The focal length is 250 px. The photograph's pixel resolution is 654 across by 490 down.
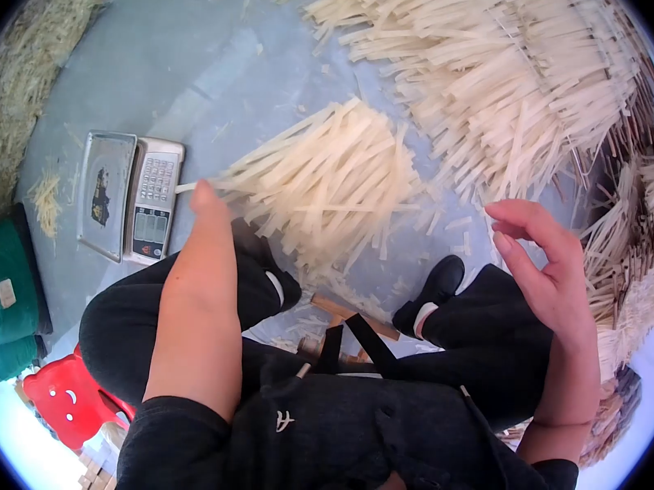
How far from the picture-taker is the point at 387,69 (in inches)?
19.93

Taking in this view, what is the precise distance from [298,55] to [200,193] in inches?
16.34

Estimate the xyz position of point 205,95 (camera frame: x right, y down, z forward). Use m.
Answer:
(-0.317, -0.389, 0.510)

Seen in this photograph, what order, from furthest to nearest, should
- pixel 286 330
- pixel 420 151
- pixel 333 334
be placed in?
pixel 286 330 > pixel 420 151 > pixel 333 334

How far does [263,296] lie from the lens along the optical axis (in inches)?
18.79

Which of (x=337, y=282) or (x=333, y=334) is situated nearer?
(x=333, y=334)

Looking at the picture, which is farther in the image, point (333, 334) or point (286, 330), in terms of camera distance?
point (286, 330)

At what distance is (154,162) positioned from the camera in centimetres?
48.9

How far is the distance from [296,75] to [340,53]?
12.7 centimetres

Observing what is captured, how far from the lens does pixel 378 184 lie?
20.78 inches

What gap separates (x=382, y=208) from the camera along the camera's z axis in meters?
0.545

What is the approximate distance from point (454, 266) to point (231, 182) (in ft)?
1.942

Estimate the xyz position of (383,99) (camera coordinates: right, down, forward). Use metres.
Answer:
(0.141, -0.356, 0.532)

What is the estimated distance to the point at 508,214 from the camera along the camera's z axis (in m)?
0.169

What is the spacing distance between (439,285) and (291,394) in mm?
507

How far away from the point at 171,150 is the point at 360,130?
1.500 ft

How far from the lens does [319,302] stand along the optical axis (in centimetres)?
61.6

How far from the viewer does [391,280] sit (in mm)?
632

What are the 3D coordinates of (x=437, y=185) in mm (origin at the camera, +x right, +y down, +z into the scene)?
(278, -148, 573)

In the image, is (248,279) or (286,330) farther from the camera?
(286,330)

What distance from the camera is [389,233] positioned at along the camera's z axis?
591 mm

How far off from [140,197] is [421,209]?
70.7cm

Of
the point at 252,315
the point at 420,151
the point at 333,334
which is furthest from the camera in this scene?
the point at 420,151
